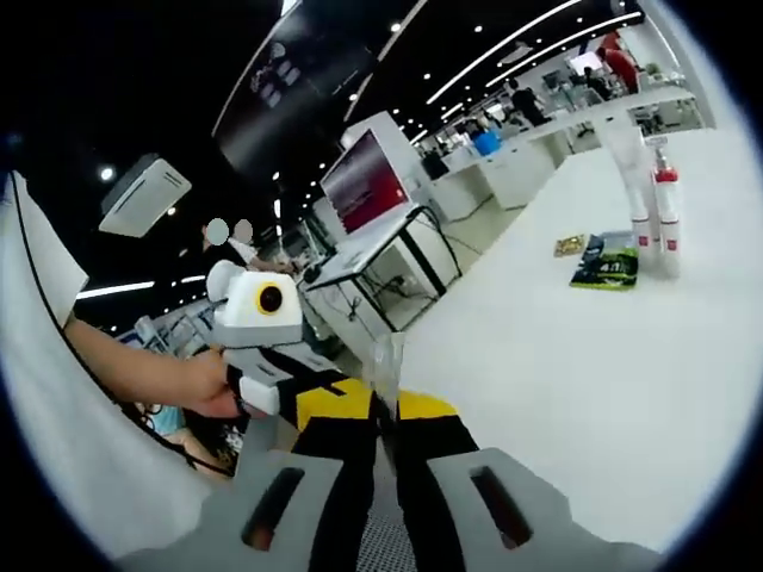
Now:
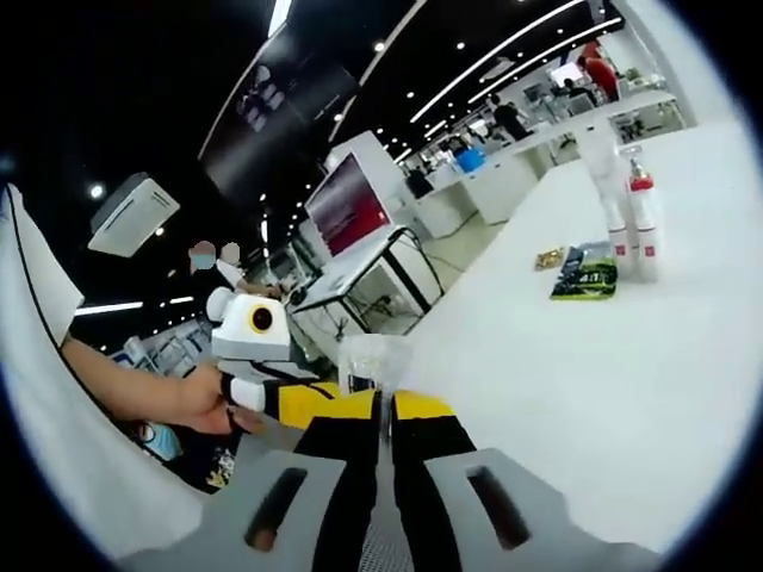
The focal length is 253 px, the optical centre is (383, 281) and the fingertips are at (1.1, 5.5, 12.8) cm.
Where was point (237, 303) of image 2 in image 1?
[243, 282]
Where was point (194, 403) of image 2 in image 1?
[199, 389]
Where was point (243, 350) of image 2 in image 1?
[249, 336]
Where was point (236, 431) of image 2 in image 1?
[244, 416]
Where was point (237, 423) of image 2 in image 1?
[245, 410]
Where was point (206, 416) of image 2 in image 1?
[212, 402]
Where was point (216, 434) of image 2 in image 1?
[223, 417]
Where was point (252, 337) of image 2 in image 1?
[258, 321]
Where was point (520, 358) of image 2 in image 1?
[538, 345]
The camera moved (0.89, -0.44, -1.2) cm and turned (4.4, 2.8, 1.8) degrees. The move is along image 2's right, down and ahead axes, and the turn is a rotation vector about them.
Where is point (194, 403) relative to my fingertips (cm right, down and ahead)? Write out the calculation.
Same point in image 1: (199, 389)
Lens distortion: too large to triangulate
Depth ~ 18.3 cm
Right of the camera ~ -19.5 cm
Down from the camera ~ 12.6 cm
Offset = (right, down, depth) - fingertips = (-19.5, 12.6, 18.3) - (1.1, 5.5, 12.8) = (-20.6, 7.1, 5.5) cm
Between the fingers? no
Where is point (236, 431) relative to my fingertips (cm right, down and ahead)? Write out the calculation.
Same point in image 1: (244, 416)
Lens distortion: too large to triangulate
Depth ~ 20.5 cm
Right of the camera ~ -16.1 cm
Down from the camera ~ 16.4 cm
Offset = (right, down, depth) - fingertips = (-16.1, 16.4, 20.5) - (1.1, 5.5, 12.8) = (-17.2, 10.9, 7.7) cm
Between the fingers? no
